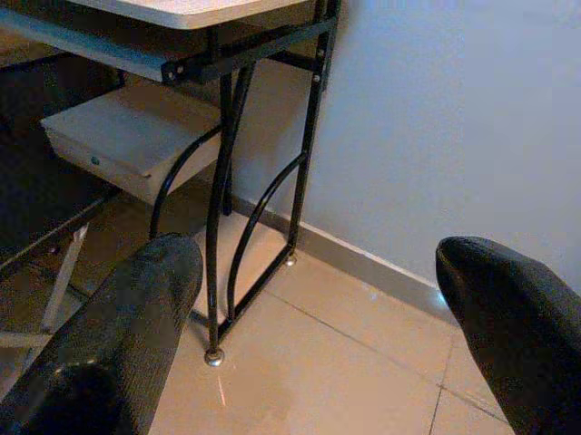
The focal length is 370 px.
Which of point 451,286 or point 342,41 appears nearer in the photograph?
point 451,286

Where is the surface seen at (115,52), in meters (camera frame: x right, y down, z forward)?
(-0.204, -0.188, 0.427)

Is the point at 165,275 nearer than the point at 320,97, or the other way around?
the point at 165,275

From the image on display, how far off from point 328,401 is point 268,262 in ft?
1.249

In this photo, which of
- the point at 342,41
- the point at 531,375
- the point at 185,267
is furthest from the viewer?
the point at 342,41

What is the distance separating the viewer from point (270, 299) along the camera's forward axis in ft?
3.300

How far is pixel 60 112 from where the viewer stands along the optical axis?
0.889 metres

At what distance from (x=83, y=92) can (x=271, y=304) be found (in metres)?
0.743

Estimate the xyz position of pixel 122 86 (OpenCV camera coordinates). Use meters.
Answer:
(-0.473, -0.356, 1.029)

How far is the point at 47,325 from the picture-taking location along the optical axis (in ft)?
2.459

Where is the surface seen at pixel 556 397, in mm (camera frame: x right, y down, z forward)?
(45, 31, 62)

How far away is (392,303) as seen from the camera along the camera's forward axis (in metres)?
1.047

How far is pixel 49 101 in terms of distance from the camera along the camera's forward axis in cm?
88.6

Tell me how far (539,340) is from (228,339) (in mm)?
916

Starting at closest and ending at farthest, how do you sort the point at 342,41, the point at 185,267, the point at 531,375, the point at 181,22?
the point at 531,375
the point at 185,267
the point at 181,22
the point at 342,41

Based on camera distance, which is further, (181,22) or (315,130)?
(315,130)

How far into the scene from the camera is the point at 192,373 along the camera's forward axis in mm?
844

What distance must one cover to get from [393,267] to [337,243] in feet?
0.552

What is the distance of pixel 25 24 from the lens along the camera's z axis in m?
0.481

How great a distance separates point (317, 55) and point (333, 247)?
1.805ft

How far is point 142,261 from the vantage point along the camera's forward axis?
0.078 metres

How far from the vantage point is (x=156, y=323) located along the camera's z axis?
7.1cm

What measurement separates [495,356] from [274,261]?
3.165 feet
